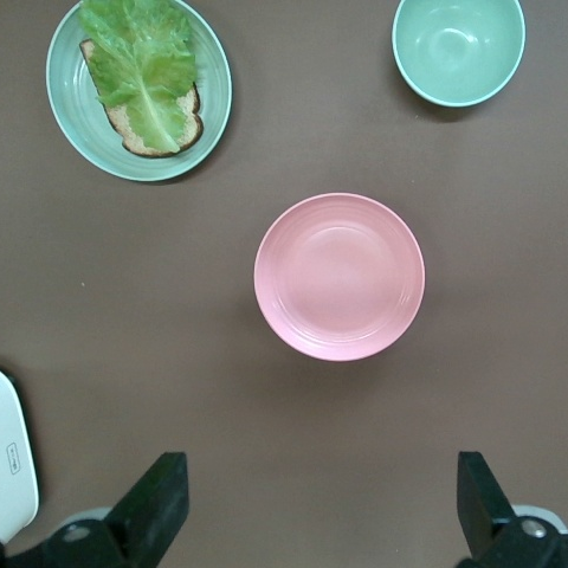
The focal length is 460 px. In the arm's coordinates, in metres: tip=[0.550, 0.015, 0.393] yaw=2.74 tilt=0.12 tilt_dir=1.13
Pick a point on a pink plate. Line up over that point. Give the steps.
Pink plate: at (340, 271)
Spot straight below the gripper: (345, 271)
Error right in the image ≈ -0.007 m
Error up in the image ≈ 0.000 m
Image right, in the arm's axes = (cos(yaw), sin(yaw)) = (cos(2.74), sin(2.74)) = (-0.920, 0.391)
Image up, in the arm's axes = (-sin(yaw), cos(yaw)) = (-0.391, -0.920)
Move = error right × image right + error up × image up = -0.007 × (-0.920, 0.391) + 0.000 × (-0.391, -0.920) = (0.006, -0.003) m
New position = tip + move = (0.550, 0.015) + (0.006, -0.003) = (0.556, 0.012) m
Distance to move = √(0.006² + (-0.003)²) = 0.007 m
Lined up to begin with (within 0.02 m)? 0.007 < 0.02, so yes
